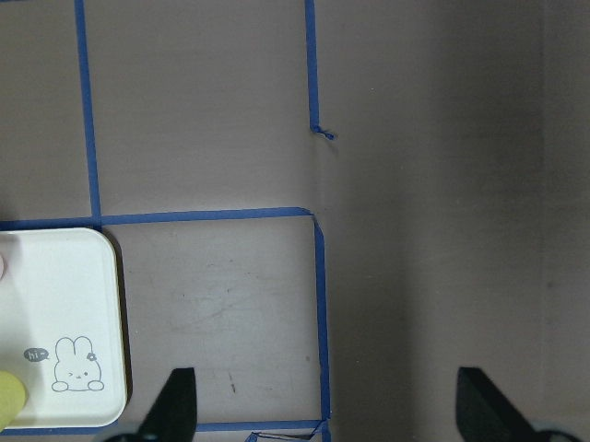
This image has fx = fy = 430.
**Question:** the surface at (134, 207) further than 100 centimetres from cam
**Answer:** No.

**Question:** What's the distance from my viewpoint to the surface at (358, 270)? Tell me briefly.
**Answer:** Somewhere near 46.2 centimetres.

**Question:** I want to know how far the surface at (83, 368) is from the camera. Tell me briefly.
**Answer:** Roughly 47.7 centimetres.

